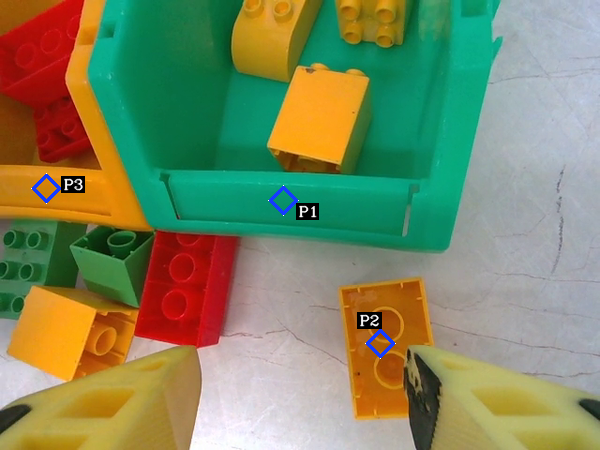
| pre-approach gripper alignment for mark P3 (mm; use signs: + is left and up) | [+113, +16] |
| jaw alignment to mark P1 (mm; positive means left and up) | [+7, +21] |
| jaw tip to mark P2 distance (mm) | 53 |
